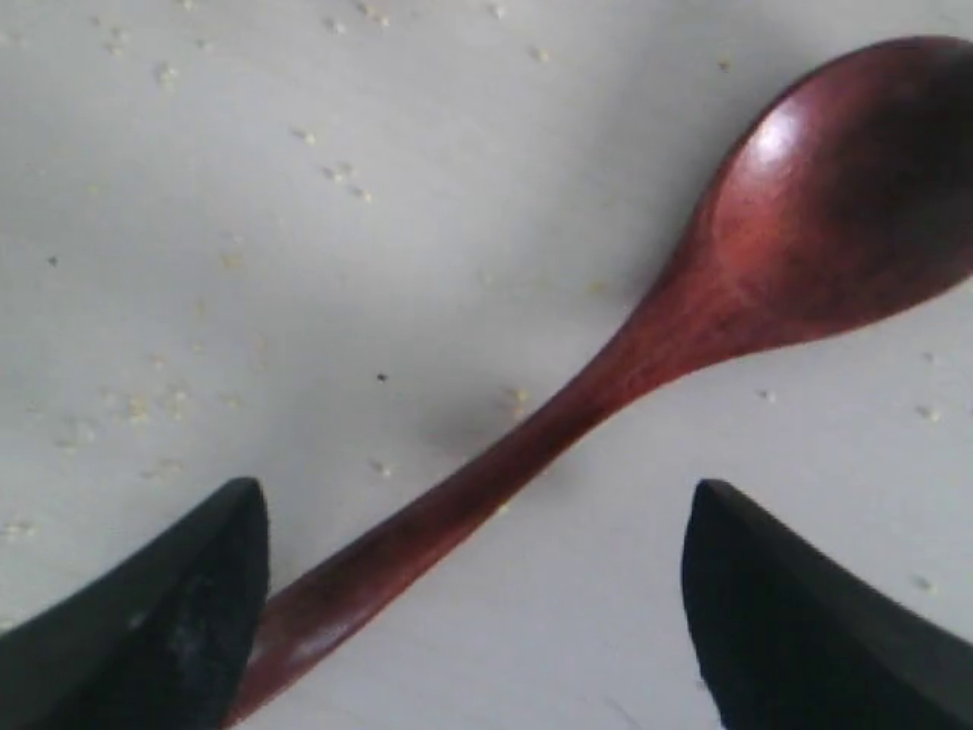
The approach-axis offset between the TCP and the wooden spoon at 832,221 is 0.017 m.
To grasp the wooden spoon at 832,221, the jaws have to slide right.
